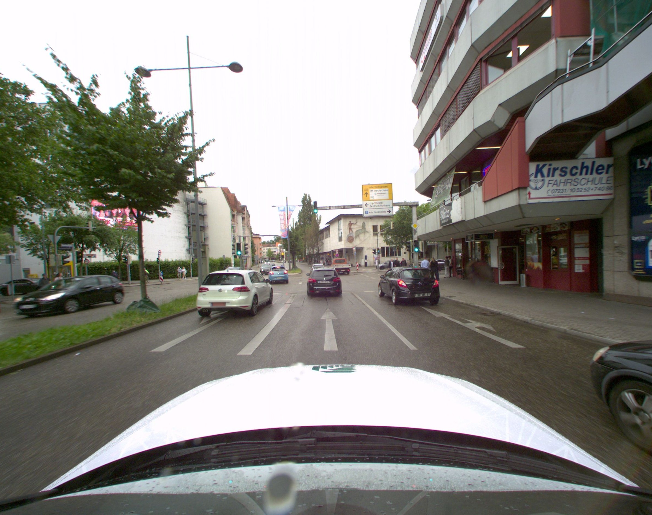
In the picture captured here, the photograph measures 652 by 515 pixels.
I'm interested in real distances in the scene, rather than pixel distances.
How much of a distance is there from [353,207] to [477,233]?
319 inches

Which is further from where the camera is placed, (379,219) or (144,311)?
(379,219)

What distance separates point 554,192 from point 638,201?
1.91 metres

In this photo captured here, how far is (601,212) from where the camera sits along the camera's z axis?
338 inches

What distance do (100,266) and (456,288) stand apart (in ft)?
147

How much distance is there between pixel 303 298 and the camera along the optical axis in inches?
490

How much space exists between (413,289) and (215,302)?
6.56 m

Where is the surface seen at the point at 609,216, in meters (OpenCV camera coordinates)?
(9.07, -1.28, 8.38)

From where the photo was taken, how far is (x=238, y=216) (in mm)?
75853

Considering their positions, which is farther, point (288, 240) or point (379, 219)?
point (379, 219)

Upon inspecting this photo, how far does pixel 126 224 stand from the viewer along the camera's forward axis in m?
33.4

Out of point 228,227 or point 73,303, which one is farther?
point 228,227

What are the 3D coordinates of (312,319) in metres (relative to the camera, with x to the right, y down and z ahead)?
(-0.38, 1.77, 7.57)

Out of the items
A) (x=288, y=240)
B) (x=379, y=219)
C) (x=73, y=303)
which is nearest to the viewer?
(x=73, y=303)

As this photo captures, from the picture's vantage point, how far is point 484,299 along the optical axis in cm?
1002

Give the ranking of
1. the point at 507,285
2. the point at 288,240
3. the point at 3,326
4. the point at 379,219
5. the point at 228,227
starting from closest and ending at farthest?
the point at 3,326
the point at 507,285
the point at 288,240
the point at 379,219
the point at 228,227

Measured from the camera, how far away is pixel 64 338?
5445 millimetres

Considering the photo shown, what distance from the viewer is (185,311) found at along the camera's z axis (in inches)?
354

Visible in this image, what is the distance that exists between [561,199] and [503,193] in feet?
5.12

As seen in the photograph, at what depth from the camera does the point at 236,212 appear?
72765mm

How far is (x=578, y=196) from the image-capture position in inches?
324

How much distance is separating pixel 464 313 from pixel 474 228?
18.5 feet

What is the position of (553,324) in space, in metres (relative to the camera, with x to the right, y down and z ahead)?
(5.38, 1.56, 6.13)
